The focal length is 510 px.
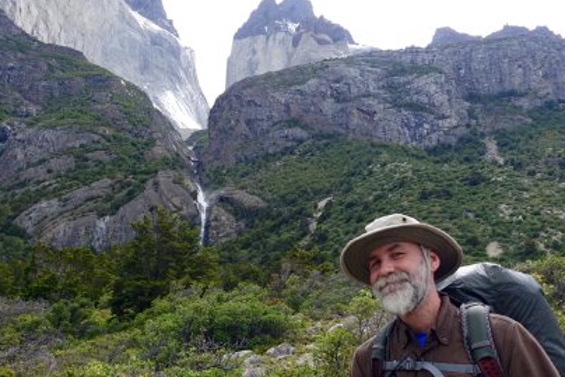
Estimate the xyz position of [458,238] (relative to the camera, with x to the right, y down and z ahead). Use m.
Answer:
(13.29, 3.79, 39.66)

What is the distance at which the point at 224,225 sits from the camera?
62.2m

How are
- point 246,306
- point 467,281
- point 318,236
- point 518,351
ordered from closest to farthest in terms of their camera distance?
point 518,351 → point 467,281 → point 246,306 → point 318,236

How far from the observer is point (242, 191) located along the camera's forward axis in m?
68.3

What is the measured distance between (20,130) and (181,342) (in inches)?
2743

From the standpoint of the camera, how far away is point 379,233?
2.73 meters

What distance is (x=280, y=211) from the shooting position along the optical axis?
199 feet

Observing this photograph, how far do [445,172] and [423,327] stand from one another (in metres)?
62.1

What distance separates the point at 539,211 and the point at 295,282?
2752cm

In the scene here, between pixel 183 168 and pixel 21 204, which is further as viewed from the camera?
pixel 183 168

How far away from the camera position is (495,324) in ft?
7.82

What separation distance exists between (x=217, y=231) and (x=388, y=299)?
197ft

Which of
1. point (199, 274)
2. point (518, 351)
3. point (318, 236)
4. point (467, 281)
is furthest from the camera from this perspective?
point (318, 236)

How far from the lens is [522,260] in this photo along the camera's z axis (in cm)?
3463

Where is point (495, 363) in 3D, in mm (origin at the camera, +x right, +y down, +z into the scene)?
(939, 776, 2309)

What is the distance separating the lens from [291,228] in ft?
183

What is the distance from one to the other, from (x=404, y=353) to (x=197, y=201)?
223 ft

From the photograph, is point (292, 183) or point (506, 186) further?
point (292, 183)

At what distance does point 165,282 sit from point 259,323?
11.9 m

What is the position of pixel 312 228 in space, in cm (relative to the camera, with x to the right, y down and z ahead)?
(315, 426, 5491)

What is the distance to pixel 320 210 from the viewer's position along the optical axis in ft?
191

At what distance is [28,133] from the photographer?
71785mm

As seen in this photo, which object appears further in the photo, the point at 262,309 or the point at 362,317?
the point at 262,309
